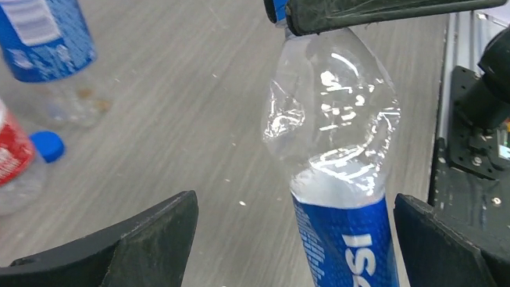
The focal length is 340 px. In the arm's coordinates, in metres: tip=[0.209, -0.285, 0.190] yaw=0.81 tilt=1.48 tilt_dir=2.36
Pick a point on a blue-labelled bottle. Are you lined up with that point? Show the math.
Blue-labelled bottle: at (331, 114)
Where the gripper would land if lowered vertically: (293, 199)
Offset right in the image: about 0.006 m
Offset up in the image: about 0.013 m
Image right, in the arm's axes = (cos(yaw), sin(yaw)) = (cos(0.81), sin(0.81)) = (0.689, 0.724)
Image up, in the arm's axes = (-sin(yaw), cos(yaw)) = (-0.724, 0.689)
Move = offset right * image right + offset up * image up = 0.006 * (0.689, 0.724) + 0.013 * (-0.724, 0.689) = (-0.005, 0.013) m
Target = tip + move = (0.209, -0.285) + (-0.005, 0.013) = (0.204, -0.272) m
Length of the move = sqrt((-0.005)^2 + 0.013^2) = 0.014 m
Lined up (within 0.02 m)? 0.014 < 0.02, so yes
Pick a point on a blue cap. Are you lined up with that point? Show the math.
Blue cap: at (48, 143)
Where the gripper would land if lowered vertically: (293, 199)
Offset right in the image: about -0.200 m
Offset up in the image: about 0.119 m
Image right, in the arm's axes = (cos(yaw), sin(yaw)) = (cos(0.81), sin(0.81)) = (0.689, 0.724)
Image up, in the arm's axes = (-sin(yaw), cos(yaw)) = (-0.724, 0.689)
Move = offset right * image right + offset up * image up = -0.200 * (0.689, 0.724) + 0.119 * (-0.724, 0.689) = (-0.224, -0.063) m
Target = tip + move = (0.209, -0.285) + (-0.224, -0.063) = (-0.015, -0.348) m
Length of the move = sqrt((-0.224)^2 + (-0.063)^2) = 0.233 m
Lined up (within 0.02 m)? 0.233 >= 0.02, so no
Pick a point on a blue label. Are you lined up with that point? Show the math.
Blue label: at (37, 24)
Where the gripper would land if lowered vertically: (293, 199)
Offset right in the image: about -0.180 m
Offset up in the image: about 0.148 m
Image right, in the arm's axes = (cos(yaw), sin(yaw)) = (cos(0.81), sin(0.81)) = (0.689, 0.724)
Image up, in the arm's axes = (-sin(yaw), cos(yaw)) = (-0.724, 0.689)
Move = offset right * image right + offset up * image up = -0.180 * (0.689, 0.724) + 0.148 * (-0.724, 0.689) = (-0.231, -0.028) m
Target = tip + move = (0.209, -0.285) + (-0.231, -0.028) = (-0.022, -0.313) m
Length of the move = sqrt((-0.231)^2 + (-0.028)^2) = 0.233 m
Lined up (within 0.02 m)? 0.233 >= 0.02, so no
